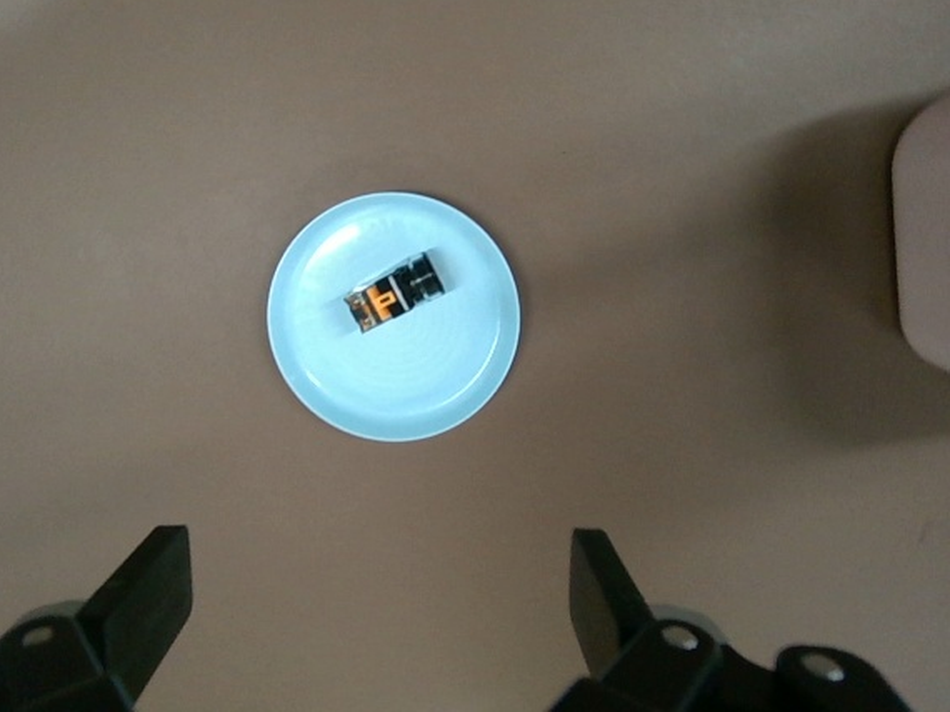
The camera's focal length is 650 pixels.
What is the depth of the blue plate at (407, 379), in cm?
47.7
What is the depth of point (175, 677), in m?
0.552
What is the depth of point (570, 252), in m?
0.476
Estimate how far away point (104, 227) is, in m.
0.481
